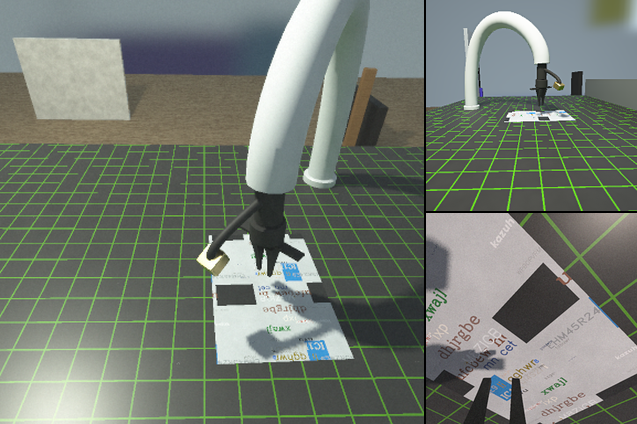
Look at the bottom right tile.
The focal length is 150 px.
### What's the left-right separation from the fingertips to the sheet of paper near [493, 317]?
Looks like 12 mm left.

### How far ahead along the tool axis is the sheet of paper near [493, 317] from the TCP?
46 mm.

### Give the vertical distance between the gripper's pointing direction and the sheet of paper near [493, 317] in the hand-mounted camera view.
Should be 35 mm up.

